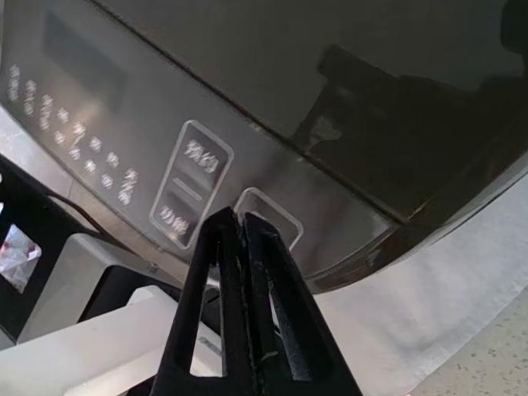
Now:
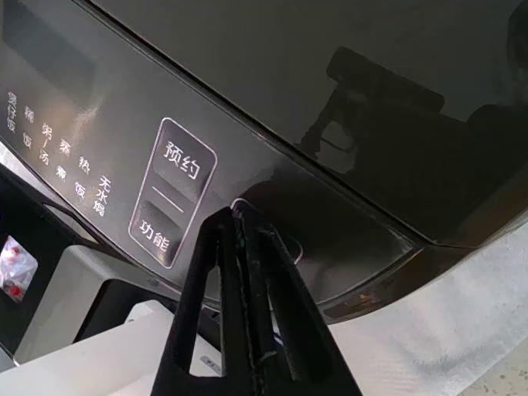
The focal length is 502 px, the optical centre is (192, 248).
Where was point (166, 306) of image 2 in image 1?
[166, 292]
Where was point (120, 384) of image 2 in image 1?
[128, 358]
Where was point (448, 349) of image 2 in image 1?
[425, 331]
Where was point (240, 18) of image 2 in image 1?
[263, 29]
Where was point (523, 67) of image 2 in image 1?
moved
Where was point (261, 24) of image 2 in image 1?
[281, 34]
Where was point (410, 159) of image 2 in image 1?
[398, 143]
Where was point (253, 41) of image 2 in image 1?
[274, 47]
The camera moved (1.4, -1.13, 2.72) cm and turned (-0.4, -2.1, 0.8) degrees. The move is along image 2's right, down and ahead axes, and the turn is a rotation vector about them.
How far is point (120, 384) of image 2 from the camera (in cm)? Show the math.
In image 1: (128, 358)
Lens distortion: small
Corrected for the turn = (128, 358) rotated by (0.4, 2.1, -0.8) degrees = (148, 355)
Parallax in y = 355 - 384 = -29 px
Pixels from centre = 355 - 248 = 107 px
Depth = (focal length * move down - pixels from centre * move ahead) / parallax = (502 * (-1.13) - 107 * 2.72) / (-29) = (-567.26 - 291.04) / (-29) = -858.3 / (-29) = 29.6 cm
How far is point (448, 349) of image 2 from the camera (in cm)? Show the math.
In image 1: (425, 331)
Lens distortion: small
Corrected for the turn = (425, 331) rotated by (0.4, 2.1, -0.8) degrees = (449, 325)
Parallax in y = 325 - 349 = -24 px
Pixels from centre = 325 - 248 = 77 px
Depth = (focal length * move down - pixels from centre * move ahead) / parallax = (502 * (-1.13) - 77 * 2.72) / (-24) = (-567.26 - 209.44) / (-24) = -776.7 / (-24) = 32.4 cm
